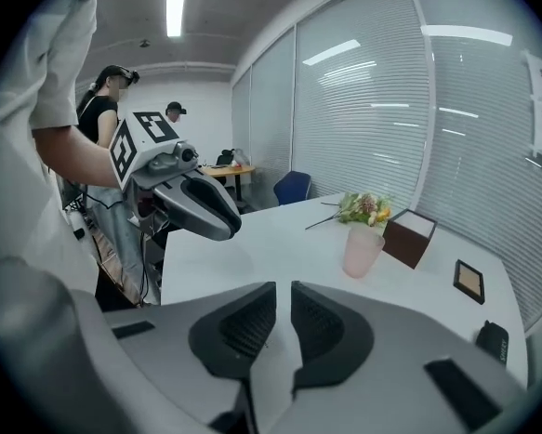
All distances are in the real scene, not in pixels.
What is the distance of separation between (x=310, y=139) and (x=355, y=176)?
510 millimetres

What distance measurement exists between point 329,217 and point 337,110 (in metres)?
0.794

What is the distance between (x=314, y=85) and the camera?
83.3 centimetres

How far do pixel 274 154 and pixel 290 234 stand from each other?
138.0 cm

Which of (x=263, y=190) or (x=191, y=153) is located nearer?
(x=191, y=153)

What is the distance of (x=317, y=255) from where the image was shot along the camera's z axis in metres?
0.350

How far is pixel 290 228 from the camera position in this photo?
476 millimetres

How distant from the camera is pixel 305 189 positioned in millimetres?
1076

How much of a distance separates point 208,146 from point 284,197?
8.117 ft

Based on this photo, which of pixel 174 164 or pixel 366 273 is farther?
pixel 366 273

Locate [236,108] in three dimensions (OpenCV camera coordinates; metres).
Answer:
(-0.710, -2.116, 2.320)

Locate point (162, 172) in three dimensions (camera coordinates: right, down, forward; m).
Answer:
(-0.129, -0.051, 0.141)

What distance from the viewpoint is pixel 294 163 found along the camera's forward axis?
51.20 inches

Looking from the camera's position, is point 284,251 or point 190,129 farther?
point 190,129

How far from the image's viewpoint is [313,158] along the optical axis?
1068 mm

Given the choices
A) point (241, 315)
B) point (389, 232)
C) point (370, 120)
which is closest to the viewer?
point (241, 315)

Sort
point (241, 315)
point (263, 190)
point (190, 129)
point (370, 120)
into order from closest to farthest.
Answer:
point (241, 315) < point (370, 120) < point (263, 190) < point (190, 129)

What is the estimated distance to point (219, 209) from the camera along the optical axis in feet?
0.624

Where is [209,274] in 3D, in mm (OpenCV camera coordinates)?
(-140, 130, 297)

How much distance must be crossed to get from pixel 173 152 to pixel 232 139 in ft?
10.430

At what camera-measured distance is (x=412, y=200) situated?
1.706ft

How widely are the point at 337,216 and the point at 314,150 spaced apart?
771 millimetres

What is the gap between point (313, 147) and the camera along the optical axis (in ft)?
3.404
